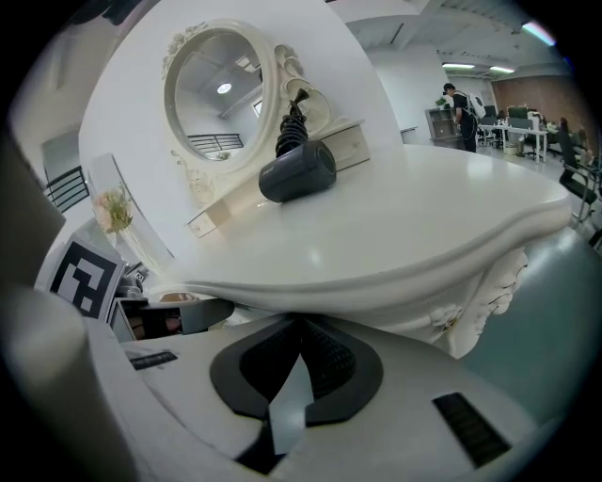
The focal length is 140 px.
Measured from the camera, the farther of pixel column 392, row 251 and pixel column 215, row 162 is pixel column 215, row 162.
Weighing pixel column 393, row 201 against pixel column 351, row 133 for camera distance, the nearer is pixel column 393, row 201.
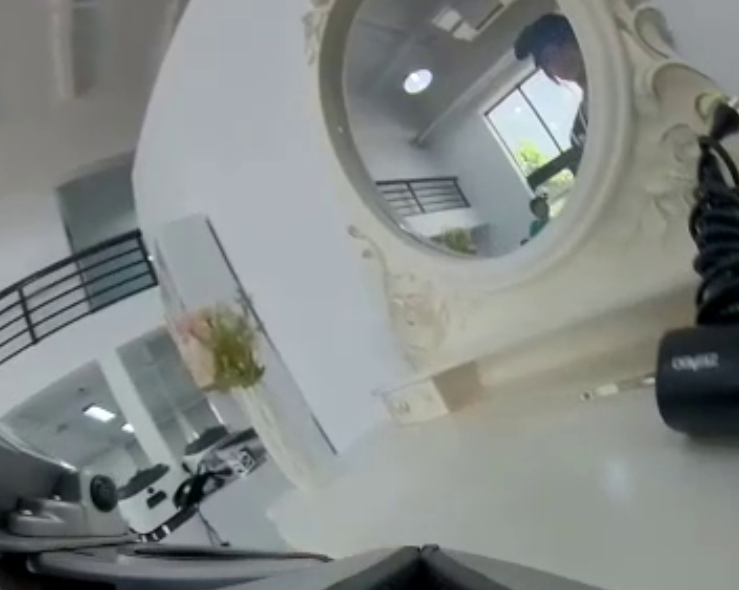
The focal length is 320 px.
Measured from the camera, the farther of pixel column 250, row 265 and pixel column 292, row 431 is pixel column 250, row 265.
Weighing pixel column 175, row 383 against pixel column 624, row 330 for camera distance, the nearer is pixel column 624, row 330.
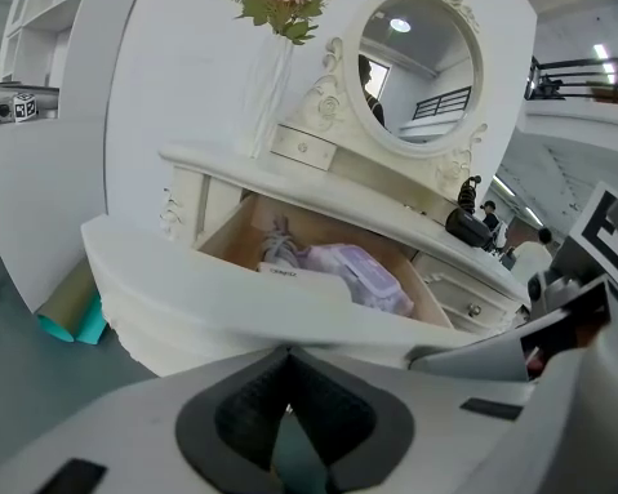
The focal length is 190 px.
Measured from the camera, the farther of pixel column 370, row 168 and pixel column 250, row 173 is pixel column 370, row 168.
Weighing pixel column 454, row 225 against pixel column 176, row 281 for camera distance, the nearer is pixel column 176, row 281.
